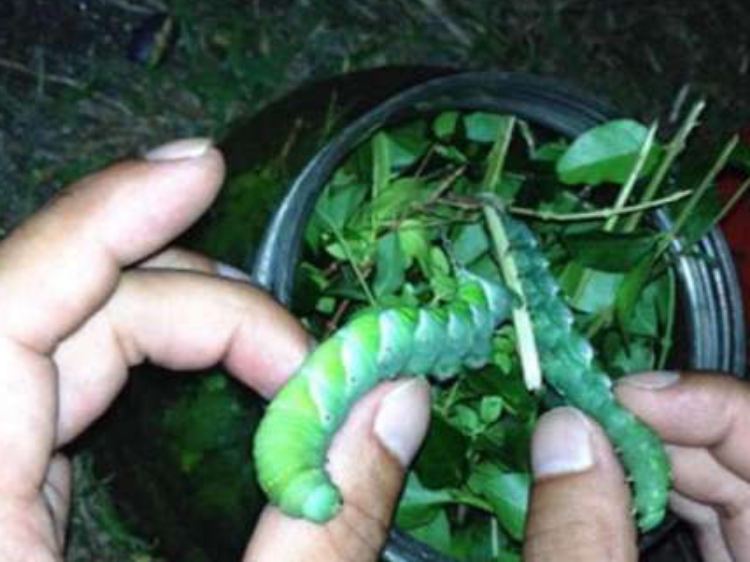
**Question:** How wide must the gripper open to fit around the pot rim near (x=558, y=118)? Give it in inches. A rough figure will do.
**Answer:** ~4 inches

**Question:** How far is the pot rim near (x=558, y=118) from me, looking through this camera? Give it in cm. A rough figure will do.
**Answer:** ~41 centimeters

